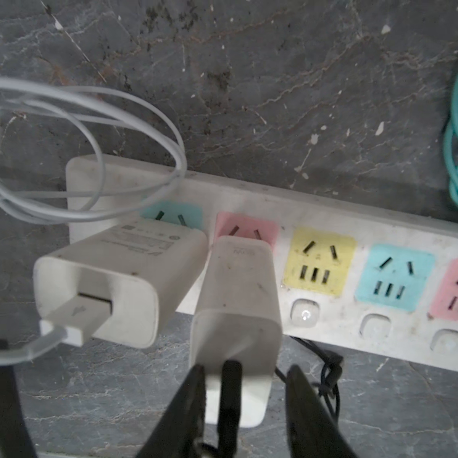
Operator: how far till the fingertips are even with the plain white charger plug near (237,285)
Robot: around 1.6 cm
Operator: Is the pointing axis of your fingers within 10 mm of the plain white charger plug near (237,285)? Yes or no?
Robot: no
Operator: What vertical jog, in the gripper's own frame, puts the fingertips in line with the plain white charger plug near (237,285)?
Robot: up: 2.6 cm
